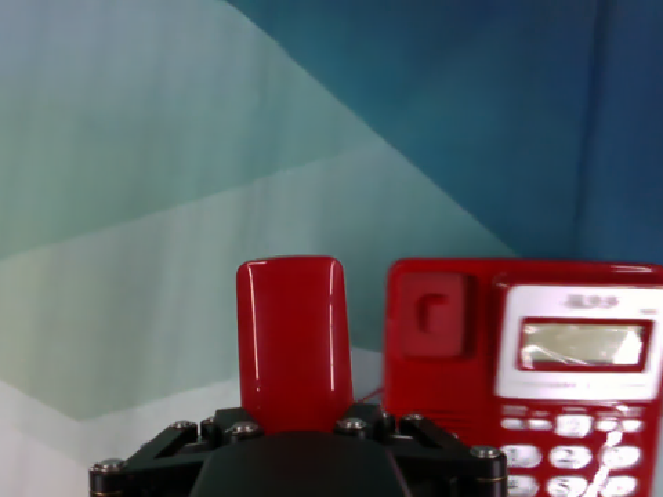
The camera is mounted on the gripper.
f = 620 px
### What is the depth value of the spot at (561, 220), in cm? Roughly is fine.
42 centimeters

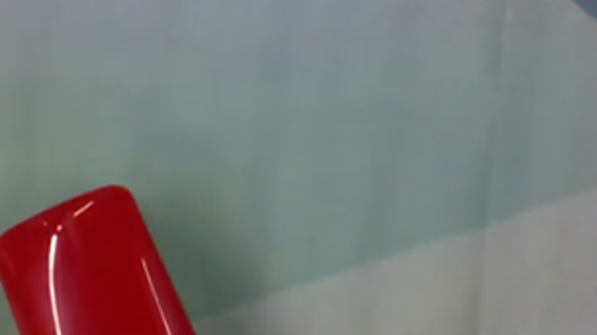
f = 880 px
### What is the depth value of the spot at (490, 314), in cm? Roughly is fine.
30 centimeters

